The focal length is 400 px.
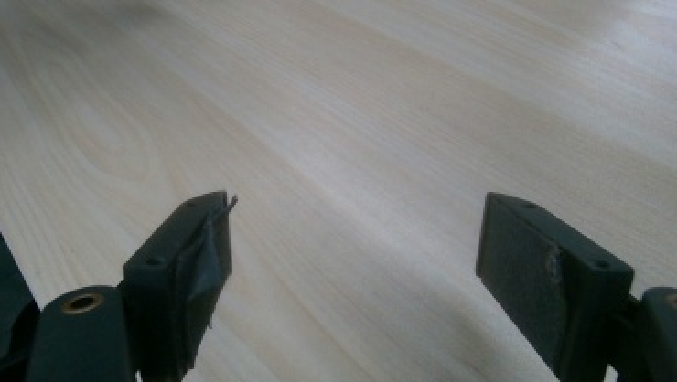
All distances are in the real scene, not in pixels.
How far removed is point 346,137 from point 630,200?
0.339ft

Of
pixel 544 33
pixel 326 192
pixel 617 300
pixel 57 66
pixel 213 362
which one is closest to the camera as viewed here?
pixel 617 300

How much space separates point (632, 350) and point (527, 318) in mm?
19

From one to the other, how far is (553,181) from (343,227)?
0.254 ft

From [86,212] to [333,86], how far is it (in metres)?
0.124

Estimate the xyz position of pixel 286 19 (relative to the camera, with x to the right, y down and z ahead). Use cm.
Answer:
(-2.8, -9.3, 21.2)

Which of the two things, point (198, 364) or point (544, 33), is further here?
point (544, 33)

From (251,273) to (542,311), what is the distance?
98mm

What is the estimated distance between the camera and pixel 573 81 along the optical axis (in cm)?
16.7

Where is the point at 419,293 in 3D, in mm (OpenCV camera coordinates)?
(27, 34, 134)

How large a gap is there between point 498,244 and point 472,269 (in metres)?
0.047

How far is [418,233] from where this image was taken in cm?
14.4

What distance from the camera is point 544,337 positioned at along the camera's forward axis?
0.077m

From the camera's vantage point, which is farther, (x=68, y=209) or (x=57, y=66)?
(x=57, y=66)

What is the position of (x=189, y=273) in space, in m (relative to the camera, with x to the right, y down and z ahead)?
(-0.027, 0.015, 0.070)

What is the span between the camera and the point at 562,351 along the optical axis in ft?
0.239

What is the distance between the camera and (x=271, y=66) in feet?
0.643

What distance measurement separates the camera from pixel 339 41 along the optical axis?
0.650ft

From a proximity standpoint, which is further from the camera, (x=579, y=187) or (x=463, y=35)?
(x=463, y=35)

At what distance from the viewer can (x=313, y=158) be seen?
0.166 meters

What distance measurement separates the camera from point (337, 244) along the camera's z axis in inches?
5.76

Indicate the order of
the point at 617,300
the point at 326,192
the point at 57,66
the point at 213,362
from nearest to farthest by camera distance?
the point at 617,300 → the point at 213,362 → the point at 326,192 → the point at 57,66

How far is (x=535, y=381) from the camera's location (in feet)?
0.387
